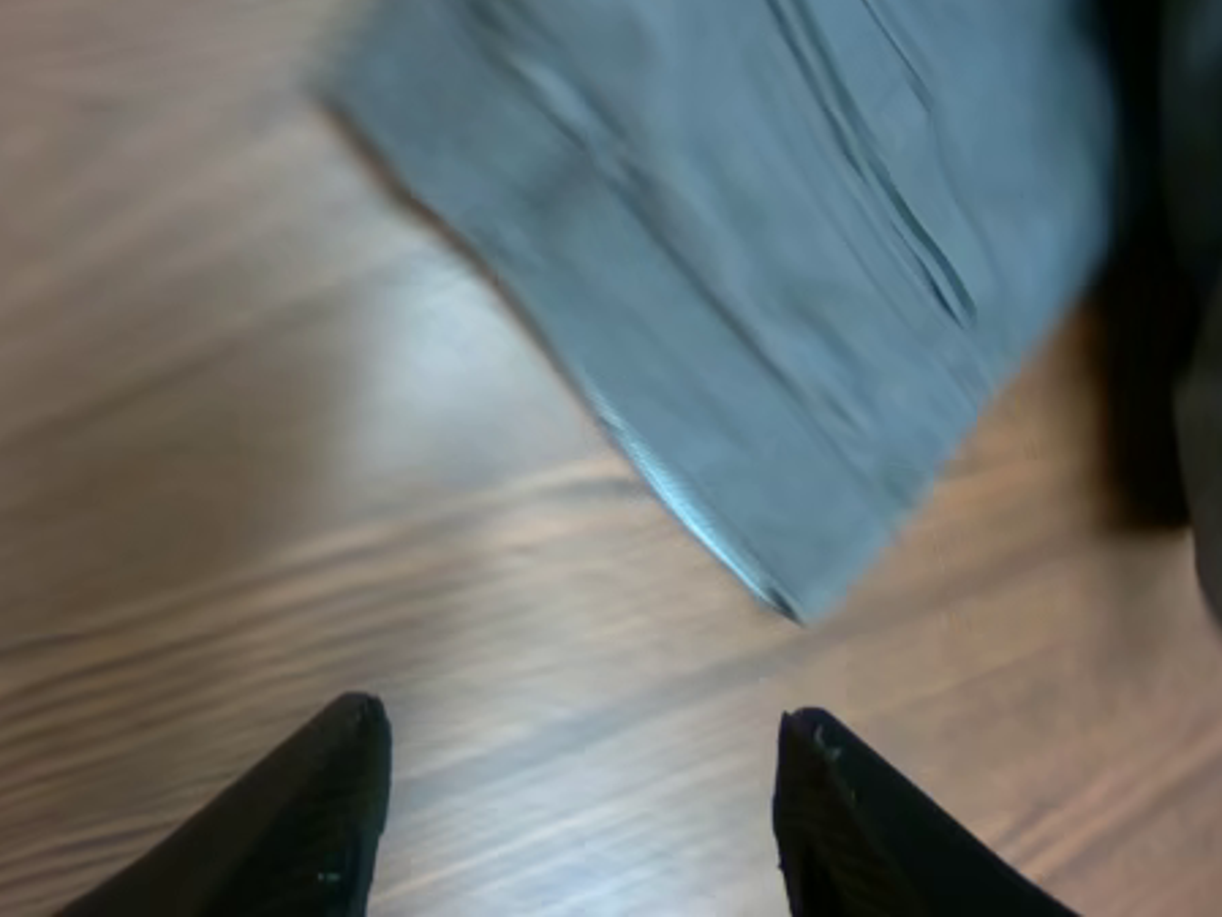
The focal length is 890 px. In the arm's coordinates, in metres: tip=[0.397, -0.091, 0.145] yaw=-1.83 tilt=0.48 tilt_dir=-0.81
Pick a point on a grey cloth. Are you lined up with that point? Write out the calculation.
Grey cloth: pixel (752, 140)
Spot straight below the gripper: (437, 526)
Gap right in the image ≈ 0.092 m
Gap up in the image ≈ 0.111 m
Image right, in the arm's axes = (cos(yaw), sin(yaw)) = (cos(-1.83), sin(-1.83)) = (-0.256, -0.967)
Image up, in the arm's axes = (-sin(yaw), cos(yaw)) = (0.967, -0.256)
Move = gap right × image right + gap up × image up = 0.092 × (-0.256, -0.967) + 0.111 × (0.967, -0.256) = (0.084, -0.117) m
Target = tip + move = (0.397, -0.091) + (0.084, -0.117) = (0.481, -0.208) m
Length of the move = √(0.084² + (-0.117)²) = 0.144 m
Lined up (within 0.02 m)? 0.144 ≥ 0.02, so no
